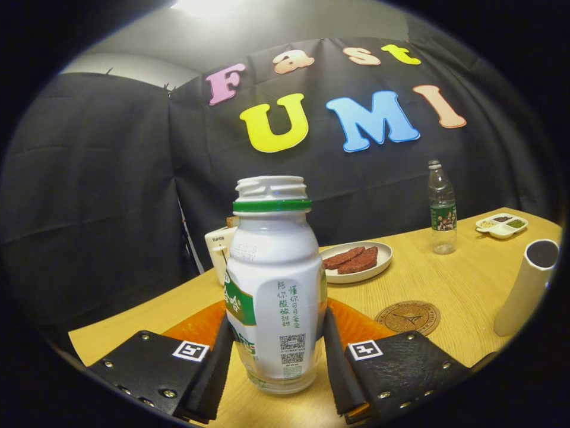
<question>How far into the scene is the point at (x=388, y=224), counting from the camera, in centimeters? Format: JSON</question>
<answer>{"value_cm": 70.1}</answer>
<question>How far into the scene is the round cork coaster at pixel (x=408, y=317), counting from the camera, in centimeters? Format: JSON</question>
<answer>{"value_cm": 18.3}</answer>
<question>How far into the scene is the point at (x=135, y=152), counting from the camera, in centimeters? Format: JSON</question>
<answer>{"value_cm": 68.7}</answer>
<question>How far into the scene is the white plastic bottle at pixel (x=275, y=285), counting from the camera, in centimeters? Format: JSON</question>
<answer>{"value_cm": 8.3}</answer>
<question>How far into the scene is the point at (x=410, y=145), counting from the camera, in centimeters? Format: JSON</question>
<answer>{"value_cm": 64.4}</answer>
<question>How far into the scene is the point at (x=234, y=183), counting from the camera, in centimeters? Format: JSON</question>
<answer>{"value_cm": 83.3}</answer>
